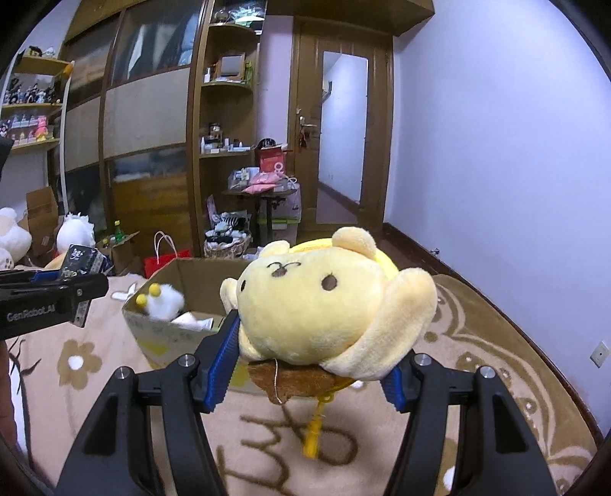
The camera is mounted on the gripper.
The range from the camera to the spot at pixel 413,320 is 7.2 centimetres.
The range from the camera to the spot at pixel 239,260 is 32.9 centimetres.
The range from the camera to the spot at pixel 239,403 is 22.3 centimetres.
